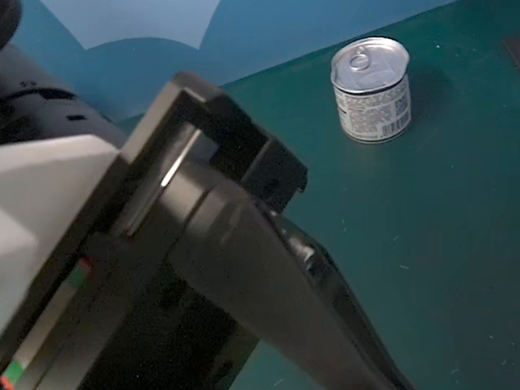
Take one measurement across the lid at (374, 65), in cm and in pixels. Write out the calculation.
Actual size ≈ 7.2 cm
Opposite edges: (332, 65), (407, 65)
Size in pixels = 407 - 332 = 75 px
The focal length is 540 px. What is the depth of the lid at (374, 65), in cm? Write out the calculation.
Depth = focal length * actual size / size in pixels = 540 * 7.2 / 75 = 51.8 cm
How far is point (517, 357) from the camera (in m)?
0.378
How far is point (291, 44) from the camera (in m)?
0.665
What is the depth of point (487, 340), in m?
0.390
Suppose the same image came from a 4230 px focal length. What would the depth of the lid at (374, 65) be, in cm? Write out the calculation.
Depth = focal length * actual size / size in pixels = 4230 * 7.2 / 75 = 406.1 cm
